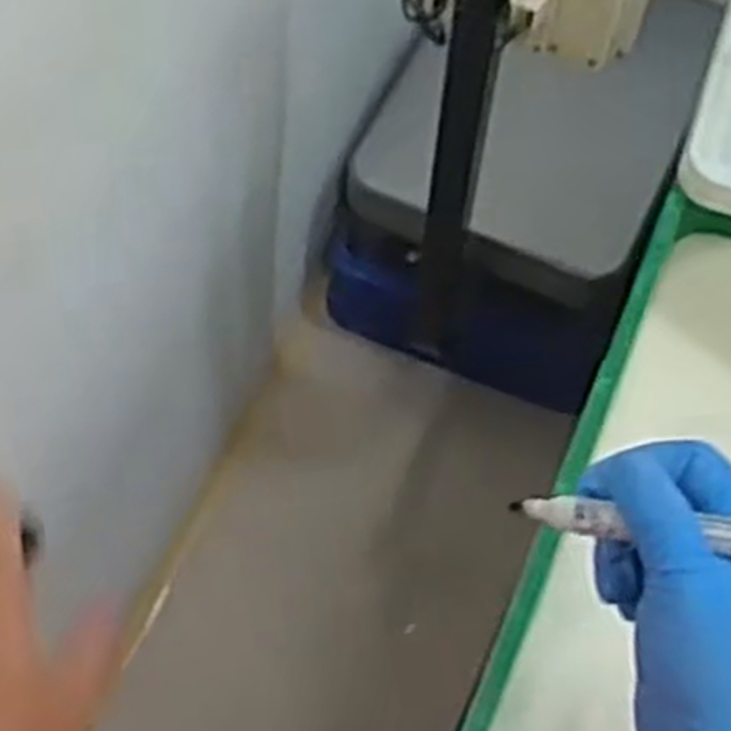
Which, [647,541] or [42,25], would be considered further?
[42,25]

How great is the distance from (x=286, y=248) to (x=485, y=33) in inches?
24.42

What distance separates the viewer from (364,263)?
1.756m

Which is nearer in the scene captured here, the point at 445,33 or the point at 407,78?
the point at 445,33

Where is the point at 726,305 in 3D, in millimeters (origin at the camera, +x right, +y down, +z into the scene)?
(321, -52, 1131)

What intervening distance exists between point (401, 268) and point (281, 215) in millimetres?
171

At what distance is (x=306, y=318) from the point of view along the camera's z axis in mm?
1844

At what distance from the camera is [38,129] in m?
1.054

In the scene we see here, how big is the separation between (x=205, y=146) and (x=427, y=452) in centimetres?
74.4

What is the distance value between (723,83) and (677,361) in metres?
0.240

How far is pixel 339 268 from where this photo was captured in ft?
5.964

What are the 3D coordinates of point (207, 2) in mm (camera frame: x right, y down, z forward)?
(-153, -350, 1272)

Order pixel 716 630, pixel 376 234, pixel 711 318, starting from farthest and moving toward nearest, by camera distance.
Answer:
pixel 376 234, pixel 711 318, pixel 716 630

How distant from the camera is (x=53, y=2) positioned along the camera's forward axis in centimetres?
103.7

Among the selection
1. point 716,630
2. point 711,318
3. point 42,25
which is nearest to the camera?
point 716,630

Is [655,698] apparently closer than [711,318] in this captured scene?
Yes

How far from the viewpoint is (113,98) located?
1.162 metres

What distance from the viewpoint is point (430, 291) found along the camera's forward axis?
1482 millimetres

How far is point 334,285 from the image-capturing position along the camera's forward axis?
1.841 m

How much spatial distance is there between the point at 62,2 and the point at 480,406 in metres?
1.023

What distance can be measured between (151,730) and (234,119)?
90.8cm

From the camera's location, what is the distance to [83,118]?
112.0cm

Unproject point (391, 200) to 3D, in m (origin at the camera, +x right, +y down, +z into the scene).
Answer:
(0.035, -0.221, 1.751)
